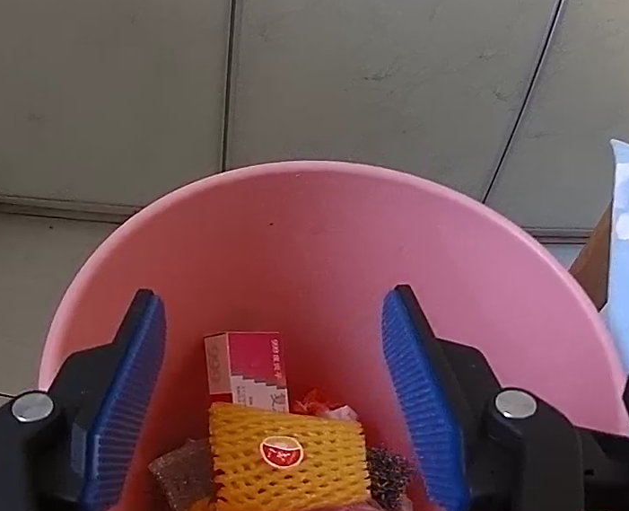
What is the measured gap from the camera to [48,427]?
7.6 centimetres

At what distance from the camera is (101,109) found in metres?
0.66

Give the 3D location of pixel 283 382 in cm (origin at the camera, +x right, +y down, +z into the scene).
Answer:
(-1.7, 7.3, 31.5)

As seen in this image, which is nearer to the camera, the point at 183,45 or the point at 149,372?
the point at 149,372

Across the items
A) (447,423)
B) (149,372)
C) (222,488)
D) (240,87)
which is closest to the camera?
(447,423)

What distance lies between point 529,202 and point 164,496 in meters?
0.73

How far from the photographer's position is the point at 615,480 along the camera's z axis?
0.07 metres

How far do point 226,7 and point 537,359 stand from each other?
1.659 ft

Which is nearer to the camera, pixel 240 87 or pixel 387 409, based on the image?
pixel 387 409

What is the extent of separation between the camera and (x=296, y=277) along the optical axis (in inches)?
11.96

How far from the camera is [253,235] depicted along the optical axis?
276 mm

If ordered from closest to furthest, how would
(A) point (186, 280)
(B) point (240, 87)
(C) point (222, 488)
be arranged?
(C) point (222, 488), (A) point (186, 280), (B) point (240, 87)

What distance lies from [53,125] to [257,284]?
1.720ft

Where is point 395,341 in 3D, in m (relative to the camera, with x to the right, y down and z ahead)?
(0.017, 0.019, 0.118)

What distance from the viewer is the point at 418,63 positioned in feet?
2.12

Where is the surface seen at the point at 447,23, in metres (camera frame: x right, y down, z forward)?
(0.162, -0.269, 0.605)

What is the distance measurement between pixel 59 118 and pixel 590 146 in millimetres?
775

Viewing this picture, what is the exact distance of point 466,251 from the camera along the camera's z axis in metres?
0.27

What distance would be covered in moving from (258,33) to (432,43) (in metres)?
0.21

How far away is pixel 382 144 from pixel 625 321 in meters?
0.53

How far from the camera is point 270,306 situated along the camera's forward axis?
1.026 feet

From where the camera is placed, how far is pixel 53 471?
7.2cm

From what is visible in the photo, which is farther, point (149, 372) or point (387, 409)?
point (387, 409)
